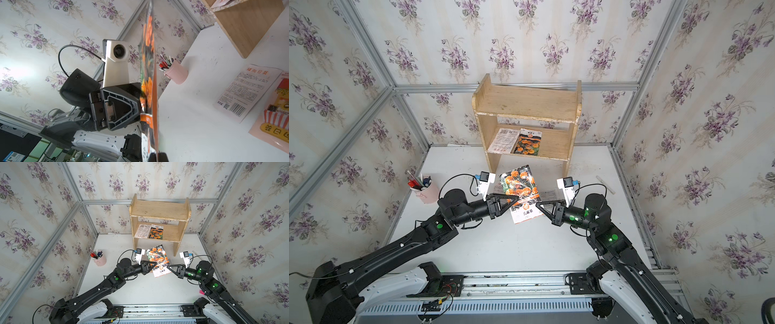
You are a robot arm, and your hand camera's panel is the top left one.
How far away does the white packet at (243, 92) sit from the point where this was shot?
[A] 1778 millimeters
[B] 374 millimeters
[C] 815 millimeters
B
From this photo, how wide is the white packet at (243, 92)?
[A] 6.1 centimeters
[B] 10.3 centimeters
B
